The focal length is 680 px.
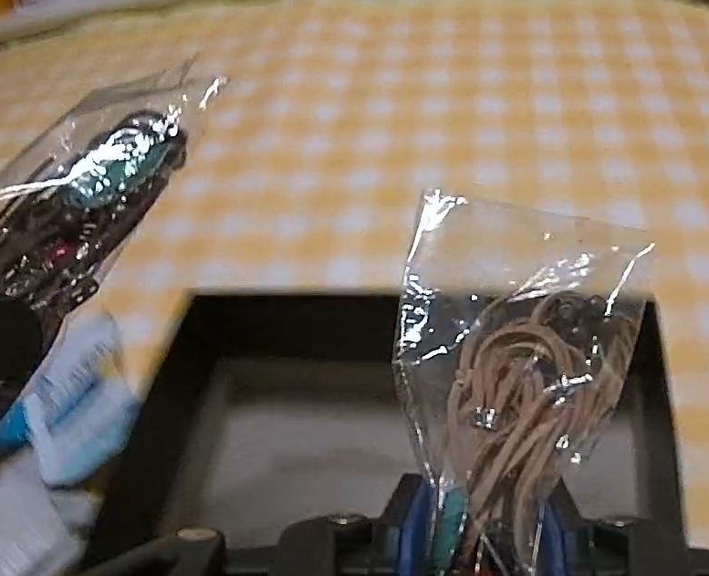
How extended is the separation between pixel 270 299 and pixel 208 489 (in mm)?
89

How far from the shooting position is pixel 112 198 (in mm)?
163

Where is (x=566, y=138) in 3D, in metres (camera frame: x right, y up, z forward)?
(0.134, 0.098, 0.416)

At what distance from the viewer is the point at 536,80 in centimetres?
46.7

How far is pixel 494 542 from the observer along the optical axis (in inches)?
4.68

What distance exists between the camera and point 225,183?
44.2 cm

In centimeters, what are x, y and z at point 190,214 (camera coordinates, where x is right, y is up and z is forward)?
(-10.7, 4.7, 42.7)

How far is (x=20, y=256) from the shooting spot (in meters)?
0.15

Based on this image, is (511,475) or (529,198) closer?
(511,475)

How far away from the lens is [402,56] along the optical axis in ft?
1.69

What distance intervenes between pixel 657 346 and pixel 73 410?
0.28m

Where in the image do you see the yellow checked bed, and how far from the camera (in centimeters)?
(565, 128), 42.2 centimeters

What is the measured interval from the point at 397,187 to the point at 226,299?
15.7 centimetres

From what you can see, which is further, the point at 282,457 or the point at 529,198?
the point at 529,198

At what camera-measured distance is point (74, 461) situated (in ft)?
0.99

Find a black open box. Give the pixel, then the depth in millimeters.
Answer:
(656, 402), 222 millimeters

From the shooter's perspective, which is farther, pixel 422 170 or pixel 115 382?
pixel 422 170

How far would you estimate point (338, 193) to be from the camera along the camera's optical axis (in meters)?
0.41

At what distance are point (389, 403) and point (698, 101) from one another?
1.038 ft
